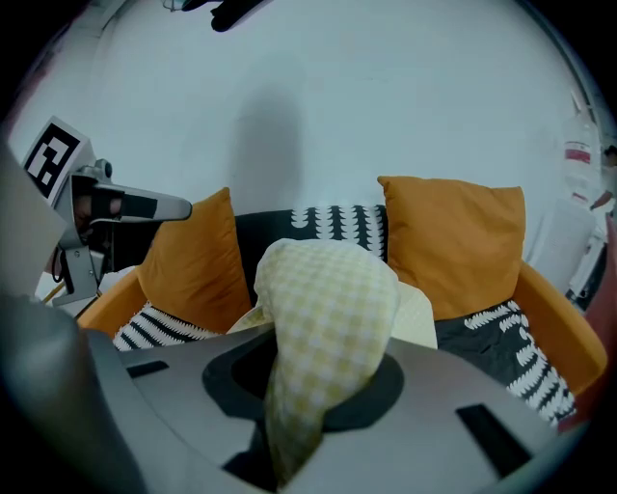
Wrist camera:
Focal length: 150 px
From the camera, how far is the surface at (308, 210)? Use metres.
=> roughly 0.394 m
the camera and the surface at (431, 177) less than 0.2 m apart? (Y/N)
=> N
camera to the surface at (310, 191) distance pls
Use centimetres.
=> roughly 40.2 cm
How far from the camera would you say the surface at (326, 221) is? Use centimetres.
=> roughly 37.1 cm
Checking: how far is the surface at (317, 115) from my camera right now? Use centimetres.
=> roughly 30.8 cm
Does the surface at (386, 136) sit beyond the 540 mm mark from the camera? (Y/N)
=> N
